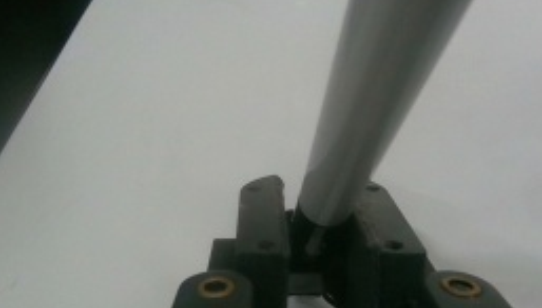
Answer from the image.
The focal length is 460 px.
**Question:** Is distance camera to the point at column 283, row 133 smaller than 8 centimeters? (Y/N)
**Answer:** N.

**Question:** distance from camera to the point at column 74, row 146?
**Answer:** Roughly 19 centimeters.

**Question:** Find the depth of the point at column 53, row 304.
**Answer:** Roughly 16 centimeters.

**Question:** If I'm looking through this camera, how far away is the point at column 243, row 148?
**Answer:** Roughly 15 centimeters.

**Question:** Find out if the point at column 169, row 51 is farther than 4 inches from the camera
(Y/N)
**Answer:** Y.

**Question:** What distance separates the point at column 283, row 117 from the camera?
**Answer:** Roughly 15 centimeters.

